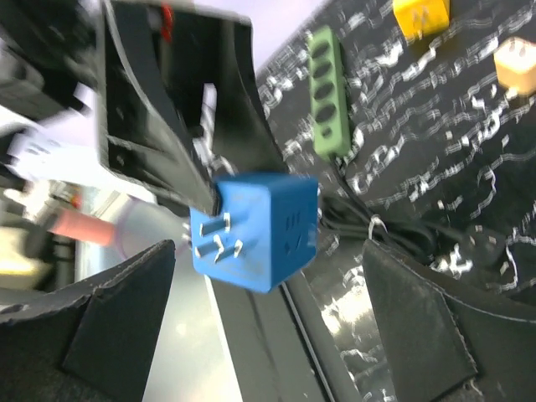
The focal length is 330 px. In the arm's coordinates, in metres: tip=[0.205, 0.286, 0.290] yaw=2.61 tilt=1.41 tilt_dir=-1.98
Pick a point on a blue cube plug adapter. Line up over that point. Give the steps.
Blue cube plug adapter: pixel (249, 247)
Where the gripper would land: (426, 322)
Error right in the picture ≈ -0.025 m
Error up in the picture ≈ 0.011 m
Picture right, in the arm's axes = (cos(yaw), sin(yaw)) = (cos(2.61), sin(2.61)) = (-0.862, 0.507)
Picture up, in the arm's axes = (-sin(yaw), cos(yaw)) = (-0.507, -0.862)
Move = error right × picture right + error up × picture up = -0.025 × (-0.862, 0.507) + 0.011 × (-0.507, -0.862) = (0.016, -0.022) m
New position = tip + move = (0.205, 0.286) + (0.016, -0.022) = (0.221, 0.264) m
Length of the move = √(0.016² + (-0.022)²) = 0.027 m
Lined up before the move (within 0.02 m)? 0.027 ≥ 0.02, so no
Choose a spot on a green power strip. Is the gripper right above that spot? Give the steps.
Green power strip: pixel (332, 140)
Where the gripper would land: (426, 322)
Error right in the picture ≈ -0.067 m
Error up in the picture ≈ 0.252 m
Picture right, in the arm's axes = (cos(yaw), sin(yaw)) = (cos(2.61), sin(2.61)) = (-0.862, 0.507)
Picture up, in the arm's axes = (-sin(yaw), cos(yaw)) = (-0.507, -0.862)
Move = error right × picture right + error up × picture up = -0.067 × (-0.862, 0.507) + 0.252 × (-0.507, -0.862) = (-0.070, -0.251) m
New position = tip + move = (0.205, 0.286) + (-0.070, -0.251) = (0.135, 0.035) m
Length of the move = √((-0.070)² + (-0.251)²) = 0.261 m
Lined up (within 0.02 m)? 0.261 ≥ 0.02, so no
